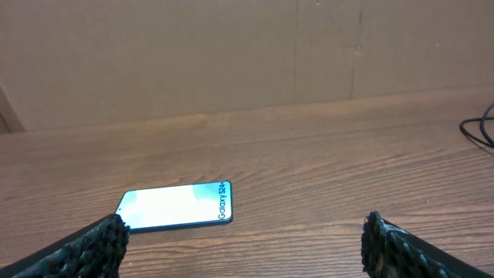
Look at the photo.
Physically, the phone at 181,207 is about 157 mm in length.
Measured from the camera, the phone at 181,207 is 337 mm away.
